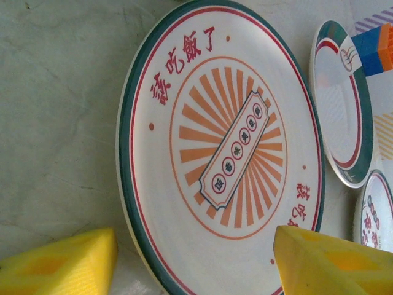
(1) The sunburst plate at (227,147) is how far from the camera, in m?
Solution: roughly 0.144m
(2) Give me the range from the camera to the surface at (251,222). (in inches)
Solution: roughly 6.0in
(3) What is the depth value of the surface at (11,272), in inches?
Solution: roughly 2.4in
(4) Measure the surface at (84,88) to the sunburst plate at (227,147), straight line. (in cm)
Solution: roughly 8.4cm
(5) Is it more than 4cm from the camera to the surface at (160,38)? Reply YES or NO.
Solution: YES
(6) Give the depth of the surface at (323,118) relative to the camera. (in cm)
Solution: roughly 24.8cm
